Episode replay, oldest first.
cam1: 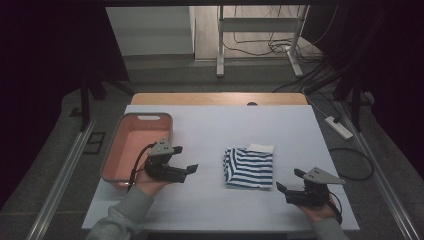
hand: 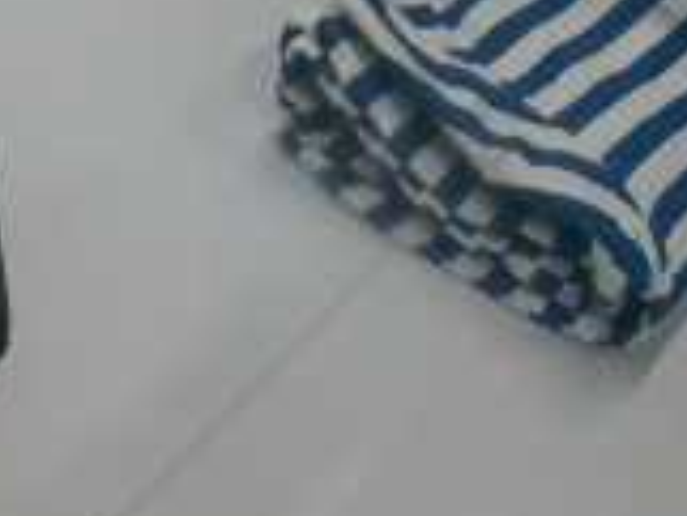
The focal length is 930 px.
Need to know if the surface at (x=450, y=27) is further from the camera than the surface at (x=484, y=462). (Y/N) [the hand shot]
Y
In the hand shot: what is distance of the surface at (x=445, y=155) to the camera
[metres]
0.263 meters
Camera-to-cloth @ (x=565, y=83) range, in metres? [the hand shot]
0.276 meters
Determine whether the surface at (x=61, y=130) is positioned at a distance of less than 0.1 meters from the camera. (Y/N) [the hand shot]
N
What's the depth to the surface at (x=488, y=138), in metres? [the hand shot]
0.250 meters
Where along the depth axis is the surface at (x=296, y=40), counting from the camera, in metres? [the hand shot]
0.257 meters
